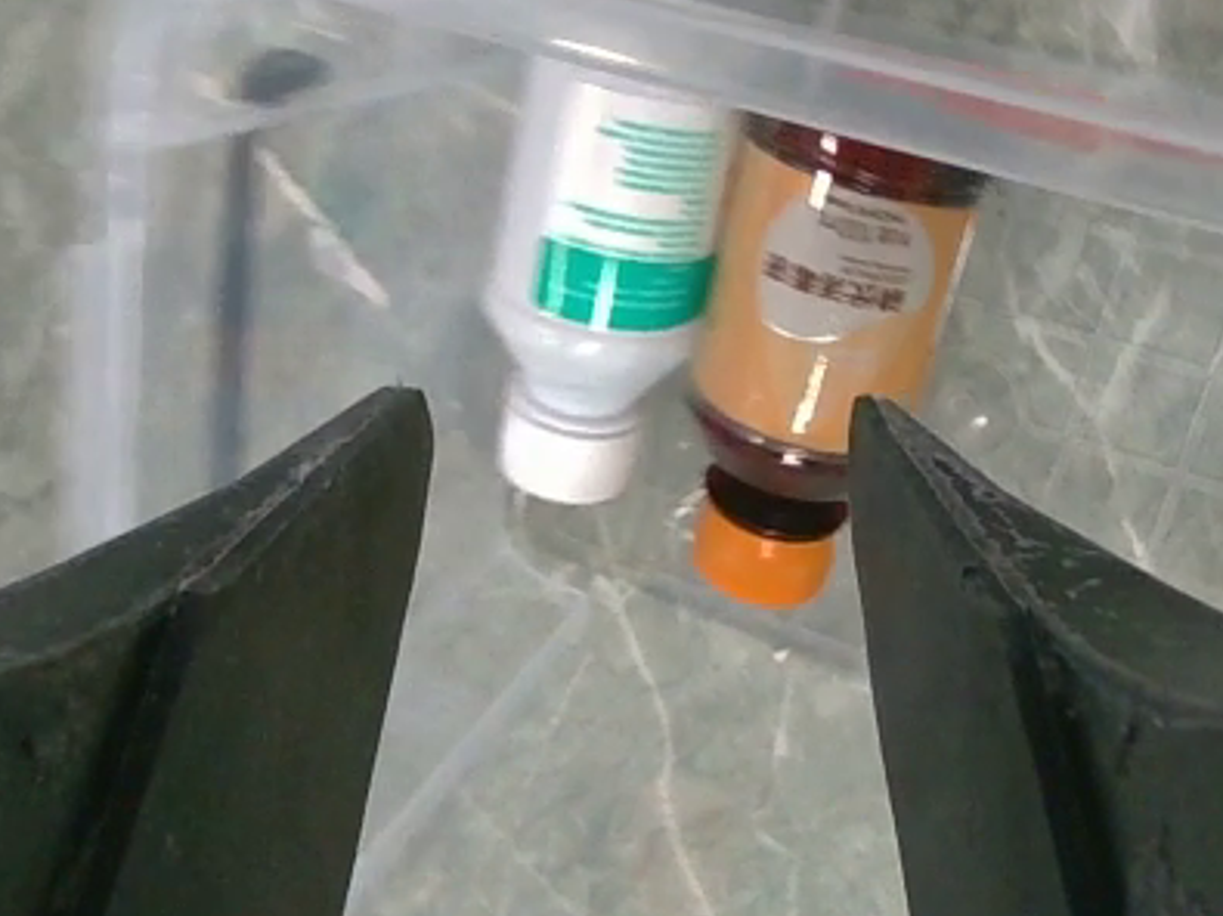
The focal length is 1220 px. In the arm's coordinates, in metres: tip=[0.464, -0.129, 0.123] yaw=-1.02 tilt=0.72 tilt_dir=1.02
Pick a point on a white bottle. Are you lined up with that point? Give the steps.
White bottle: pixel (605, 270)
Where the gripper would land if lowered vertically: (836, 303)
Error right in the picture ~ -0.043 m
Error up in the picture ~ 0.002 m
Picture right, in the arm's axes = (cos(yaw), sin(yaw)) = (cos(-1.02), sin(-1.02)) = (0.523, -0.852)
Picture up, in the arm's axes = (-sin(yaw), cos(yaw)) = (0.852, 0.523)
Move = error right * picture right + error up * picture up = -0.043 * (0.523, -0.852) + 0.002 * (0.852, 0.523) = (-0.021, 0.038) m
Goal = tip + move = (0.464, -0.129) + (-0.021, 0.038) = (0.443, -0.091) m
Length of the move = sqrt((-0.021)**2 + 0.038**2) = 0.043 m
Lined up (within 0.02 m)? 0.043 >= 0.02, so no
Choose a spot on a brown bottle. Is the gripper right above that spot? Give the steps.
Brown bottle: pixel (818, 338)
Where the gripper would land if lowered vertically: (836, 303)
Error right in the picture ~ -0.003 m
Error up in the picture ~ -0.007 m
Picture right, in the arm's axes = (cos(yaw), sin(yaw)) = (cos(-1.02), sin(-1.02)) = (0.523, -0.852)
Picture up, in the arm's axes = (-sin(yaw), cos(yaw)) = (0.852, 0.523)
Move = error right * picture right + error up * picture up = -0.003 * (0.523, -0.852) + (-0.007) * (0.852, 0.523) = (-0.008, -0.001) m
Goal = tip + move = (0.464, -0.129) + (-0.008, -0.001) = (0.456, -0.130) m
Length of the move = sqrt((-0.008)**2 + (-0.001)**2) = 0.008 m
Lined up (within 0.02 m)? 0.008 < 0.02, so yes
